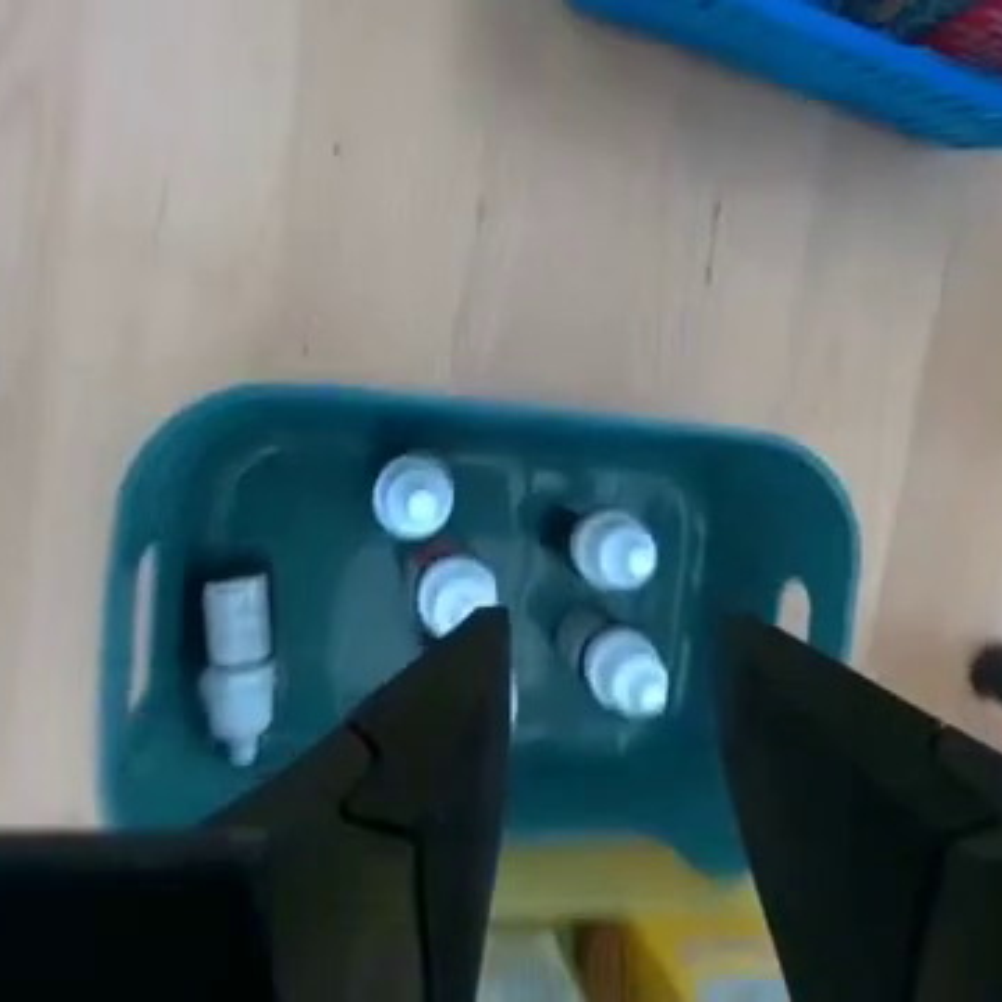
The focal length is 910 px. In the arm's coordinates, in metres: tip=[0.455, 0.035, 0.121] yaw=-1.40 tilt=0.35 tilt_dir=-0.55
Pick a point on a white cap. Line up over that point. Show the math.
White cap: at (413, 488)
Where the gripper would land: (456, 519)
Error right in the picture ≈ -0.016 m
Error up in the picture ≈ 0.012 m
Picture right, in the arm's axes = (cos(yaw), sin(yaw)) = (cos(-1.40), sin(-1.40)) = (0.170, -0.985)
Picture up, in the arm's axes = (-sin(yaw), cos(yaw)) = (0.985, 0.170)
Move = error right * picture right + error up * picture up = -0.016 * (0.170, -0.985) + 0.012 * (0.985, 0.170) = (0.009, 0.018) m
Goal = tip + move = (0.455, 0.035) + (0.009, 0.018) = (0.464, 0.053) m
Length of the move = sqrt(0.009^2 + 0.018^2) = 0.02012 m
Already lined up (within 0.02 m)? 0.02012 >= 0.02, so no
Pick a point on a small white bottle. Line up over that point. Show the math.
Small white bottle: at (610, 538)
Where the gripper would land: (456, 519)
Error right in the picture ≈ 0.029 m
Error up in the picture ≈ 0.000 m
Picture right, in the arm's axes = (cos(yaw), sin(yaw)) = (cos(-1.40), sin(-1.40)) = (0.170, -0.985)
Picture up, in the arm's axes = (-sin(yaw), cos(yaw)) = (0.985, 0.170)
Move = error right * picture right + error up * picture up = 0.029 * (0.170, -0.985) + 0.000 * (0.985, 0.170) = (0.005, -0.029) m
Goal = tip + move = (0.455, 0.035) + (0.005, -0.029) = (0.460, 0.006) m
Length of the move = sqrt(0.005^2 + (-0.029)^2) = 0.029 m
Already lined up (within 0.02 m)? 0.029 >= 0.02, so no
